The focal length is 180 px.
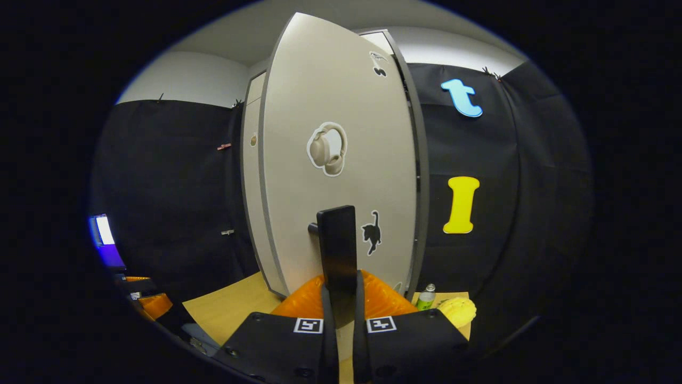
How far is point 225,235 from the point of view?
101.1 cm

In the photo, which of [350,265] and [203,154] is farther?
[203,154]

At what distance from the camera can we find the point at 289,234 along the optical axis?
136mm

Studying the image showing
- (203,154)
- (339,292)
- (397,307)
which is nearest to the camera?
(397,307)

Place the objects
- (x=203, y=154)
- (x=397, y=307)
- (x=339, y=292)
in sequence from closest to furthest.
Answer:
(x=397, y=307) → (x=339, y=292) → (x=203, y=154)

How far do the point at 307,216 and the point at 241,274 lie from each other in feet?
4.708

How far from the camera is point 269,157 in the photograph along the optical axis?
0.124m

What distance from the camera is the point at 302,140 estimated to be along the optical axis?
12.8 centimetres

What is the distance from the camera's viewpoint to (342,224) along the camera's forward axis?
110 millimetres

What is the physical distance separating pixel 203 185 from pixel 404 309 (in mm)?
1363

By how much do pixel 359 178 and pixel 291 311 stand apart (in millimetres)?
129

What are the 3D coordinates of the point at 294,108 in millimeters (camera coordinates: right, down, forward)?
(-40, -84, 122)

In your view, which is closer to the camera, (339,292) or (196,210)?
(339,292)

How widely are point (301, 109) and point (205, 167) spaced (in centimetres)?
123.4

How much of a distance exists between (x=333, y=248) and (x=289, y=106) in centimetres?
13.1

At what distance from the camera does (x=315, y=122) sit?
0.422 feet

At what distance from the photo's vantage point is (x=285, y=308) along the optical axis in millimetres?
81

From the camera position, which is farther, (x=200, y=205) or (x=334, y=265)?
(x=200, y=205)

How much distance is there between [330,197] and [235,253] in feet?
4.270

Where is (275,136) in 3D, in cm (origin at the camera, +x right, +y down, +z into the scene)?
(-5.4, -5.5, 12.3)

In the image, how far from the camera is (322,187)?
0.447ft

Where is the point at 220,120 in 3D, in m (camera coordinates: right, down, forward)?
(-0.858, -0.609, 0.866)

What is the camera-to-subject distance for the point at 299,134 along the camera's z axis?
12.6cm
